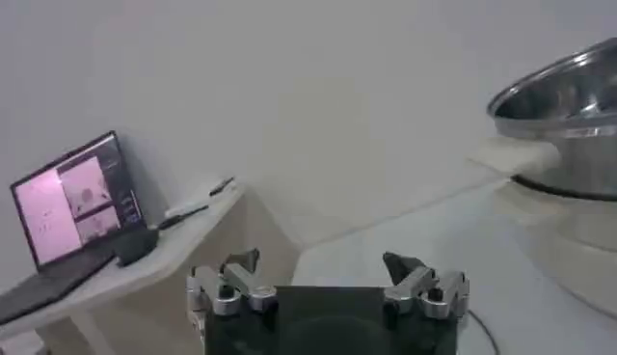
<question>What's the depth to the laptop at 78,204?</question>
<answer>Maybe 78 centimetres.</answer>
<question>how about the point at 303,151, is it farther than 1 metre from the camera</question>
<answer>no</answer>
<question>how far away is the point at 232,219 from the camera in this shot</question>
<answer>Roughly 80 centimetres from the viewpoint.</answer>
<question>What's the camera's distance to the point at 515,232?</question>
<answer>49 centimetres, roughly.</answer>
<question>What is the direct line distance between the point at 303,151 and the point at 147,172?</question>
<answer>~40 centimetres</answer>
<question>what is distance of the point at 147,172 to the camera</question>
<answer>Approximately 79 centimetres.</answer>
